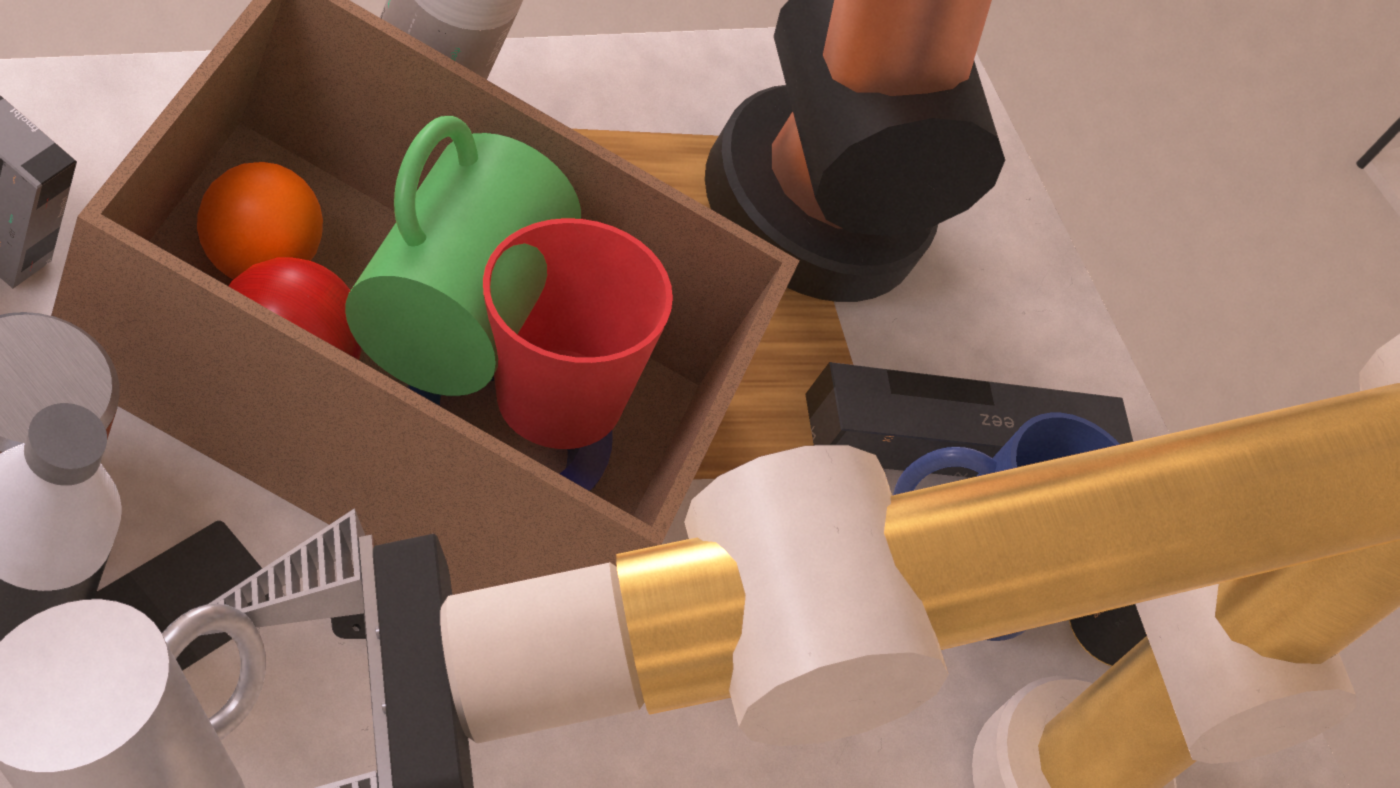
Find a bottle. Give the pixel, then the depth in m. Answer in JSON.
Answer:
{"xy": [54, 514], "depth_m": 0.912}

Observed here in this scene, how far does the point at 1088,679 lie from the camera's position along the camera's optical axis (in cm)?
125.6

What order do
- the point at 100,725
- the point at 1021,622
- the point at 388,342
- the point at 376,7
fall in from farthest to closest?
the point at 376,7, the point at 388,342, the point at 1021,622, the point at 100,725

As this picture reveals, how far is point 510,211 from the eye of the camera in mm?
1113

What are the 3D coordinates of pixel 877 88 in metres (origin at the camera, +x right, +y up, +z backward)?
(0.094, 0.162, -1.224)

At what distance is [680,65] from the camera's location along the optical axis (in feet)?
4.579

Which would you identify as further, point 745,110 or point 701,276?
point 745,110

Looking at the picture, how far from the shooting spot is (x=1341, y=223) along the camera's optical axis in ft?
9.112

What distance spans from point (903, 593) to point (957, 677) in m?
0.394

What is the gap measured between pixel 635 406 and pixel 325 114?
225 millimetres

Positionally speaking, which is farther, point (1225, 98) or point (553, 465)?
point (1225, 98)

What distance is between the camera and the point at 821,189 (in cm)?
125.3

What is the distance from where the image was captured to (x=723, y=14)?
2574 mm

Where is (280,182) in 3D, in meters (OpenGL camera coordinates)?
(-0.209, 0.106, -1.151)

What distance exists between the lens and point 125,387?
1.110 m

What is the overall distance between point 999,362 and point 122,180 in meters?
0.545

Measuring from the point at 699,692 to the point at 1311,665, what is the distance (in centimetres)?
32.4

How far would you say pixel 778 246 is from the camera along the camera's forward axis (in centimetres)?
130.2
